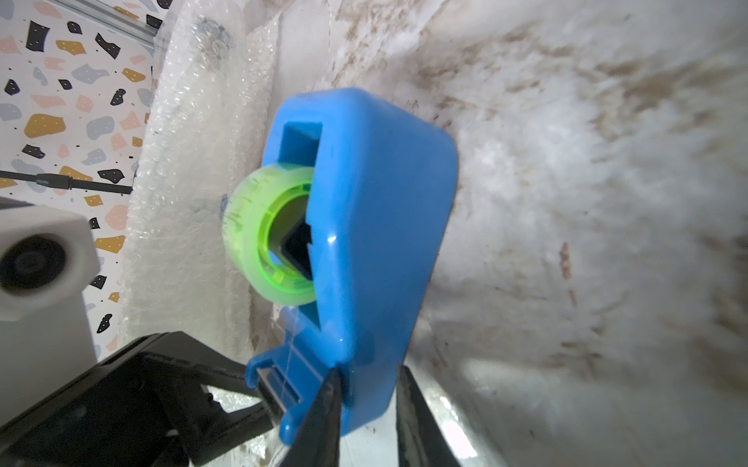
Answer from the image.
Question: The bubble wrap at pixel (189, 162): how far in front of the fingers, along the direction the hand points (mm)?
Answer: 121 millimeters

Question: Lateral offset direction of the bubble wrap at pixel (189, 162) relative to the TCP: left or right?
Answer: left

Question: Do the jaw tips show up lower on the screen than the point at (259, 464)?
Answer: no

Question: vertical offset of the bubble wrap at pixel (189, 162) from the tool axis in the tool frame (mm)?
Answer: up: 47 millimeters

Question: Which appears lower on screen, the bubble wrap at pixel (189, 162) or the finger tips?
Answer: the finger tips

